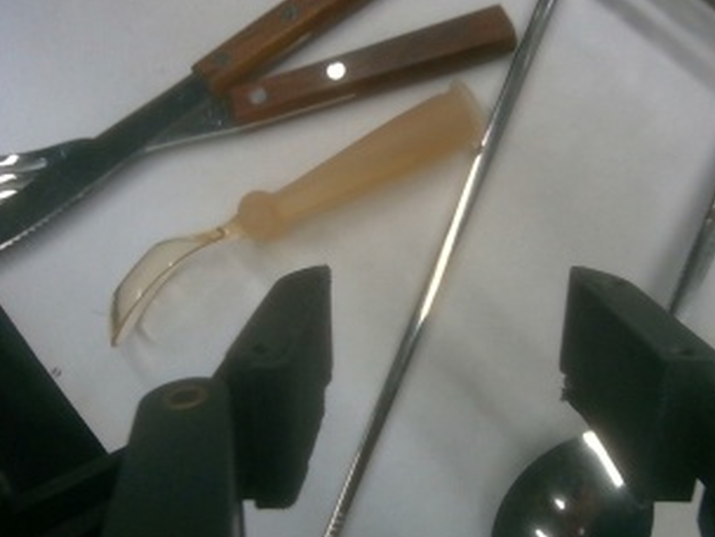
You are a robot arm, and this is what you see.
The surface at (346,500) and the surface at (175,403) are 9.3 centimetres apart.
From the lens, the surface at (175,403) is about 6.8 centimetres away.
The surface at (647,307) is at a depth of 7.8 centimetres.
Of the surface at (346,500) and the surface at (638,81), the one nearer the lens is the surface at (346,500).
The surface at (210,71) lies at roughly 17.2 centimetres from the camera.
